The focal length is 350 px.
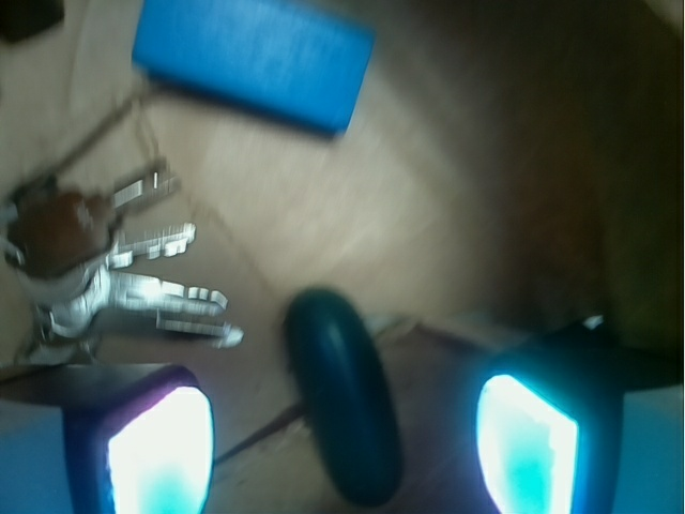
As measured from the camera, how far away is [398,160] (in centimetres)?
12.2

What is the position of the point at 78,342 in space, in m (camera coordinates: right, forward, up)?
(-0.078, 0.107, -0.025)

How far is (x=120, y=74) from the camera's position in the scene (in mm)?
104

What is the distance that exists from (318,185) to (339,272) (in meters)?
0.030

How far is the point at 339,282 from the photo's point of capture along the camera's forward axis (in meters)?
0.122

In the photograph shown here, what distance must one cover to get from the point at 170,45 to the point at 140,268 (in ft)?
0.215

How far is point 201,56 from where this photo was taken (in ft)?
0.313

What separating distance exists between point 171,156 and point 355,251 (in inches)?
2.65

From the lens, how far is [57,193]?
103 millimetres

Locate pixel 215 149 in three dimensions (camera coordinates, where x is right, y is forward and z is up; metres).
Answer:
(-0.035, 0.113, 0.036)

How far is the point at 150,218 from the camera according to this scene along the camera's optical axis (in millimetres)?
109

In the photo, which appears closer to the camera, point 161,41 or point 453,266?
point 161,41

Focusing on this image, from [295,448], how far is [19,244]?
0.111 m

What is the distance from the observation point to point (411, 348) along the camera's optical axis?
0.417 feet

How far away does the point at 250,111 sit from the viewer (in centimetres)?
11.3

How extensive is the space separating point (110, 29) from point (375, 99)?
87mm

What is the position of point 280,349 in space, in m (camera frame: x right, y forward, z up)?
(-0.015, 0.120, -0.030)

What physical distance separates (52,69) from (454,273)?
0.149 metres

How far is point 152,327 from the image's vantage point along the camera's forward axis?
111 mm
